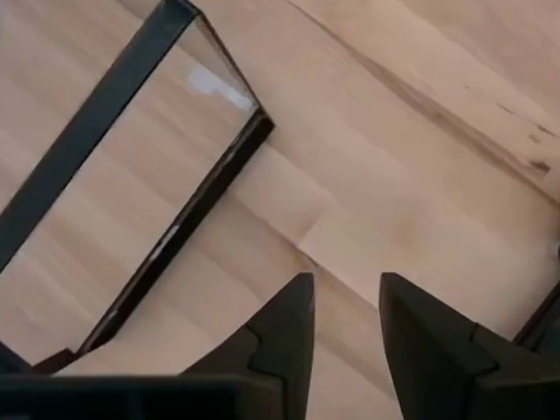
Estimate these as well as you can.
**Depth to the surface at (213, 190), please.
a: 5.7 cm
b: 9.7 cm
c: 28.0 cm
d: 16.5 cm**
c

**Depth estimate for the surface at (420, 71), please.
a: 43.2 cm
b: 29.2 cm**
b

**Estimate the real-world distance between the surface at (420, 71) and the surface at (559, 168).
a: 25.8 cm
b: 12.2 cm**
b

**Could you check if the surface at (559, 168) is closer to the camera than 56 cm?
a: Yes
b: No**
a

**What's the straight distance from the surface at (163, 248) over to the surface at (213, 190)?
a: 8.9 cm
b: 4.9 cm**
b

